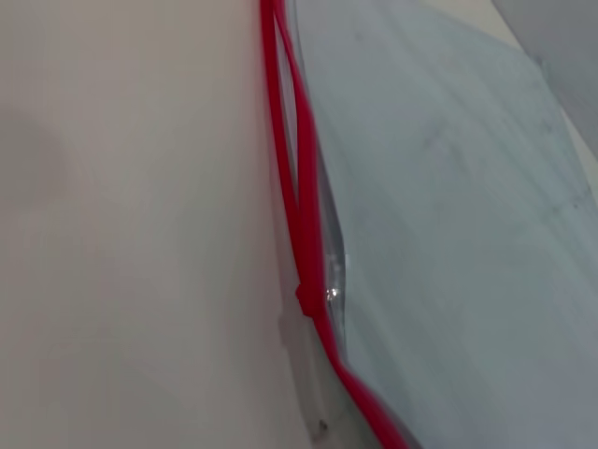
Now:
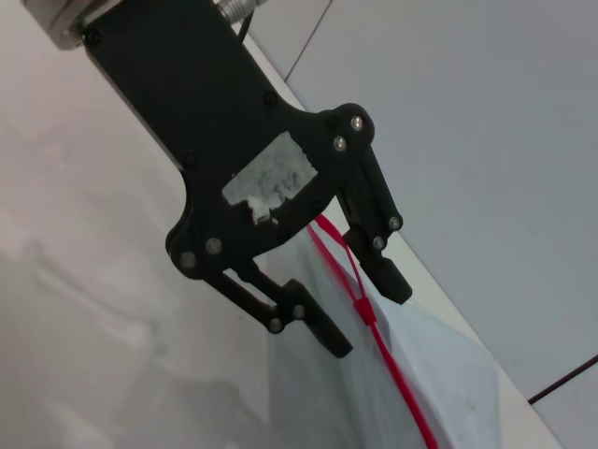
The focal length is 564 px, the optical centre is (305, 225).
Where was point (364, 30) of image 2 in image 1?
out of view
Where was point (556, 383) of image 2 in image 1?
out of view
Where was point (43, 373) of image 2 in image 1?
[28, 26]
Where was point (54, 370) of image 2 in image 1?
[43, 26]
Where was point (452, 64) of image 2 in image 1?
out of view
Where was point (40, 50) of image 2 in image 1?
out of view
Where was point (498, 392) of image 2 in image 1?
[573, 157]
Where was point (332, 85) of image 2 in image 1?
out of view
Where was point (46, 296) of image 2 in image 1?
out of view
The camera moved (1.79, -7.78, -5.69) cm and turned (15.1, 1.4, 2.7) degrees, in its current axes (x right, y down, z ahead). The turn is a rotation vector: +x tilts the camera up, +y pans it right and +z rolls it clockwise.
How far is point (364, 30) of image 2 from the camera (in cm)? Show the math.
Same point in image 1: out of view, so can't triangulate
Depth ≈ 50.4 cm
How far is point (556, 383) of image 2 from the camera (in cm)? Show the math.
Same point in image 1: out of view, so can't triangulate
Depth ≈ 41.7 cm
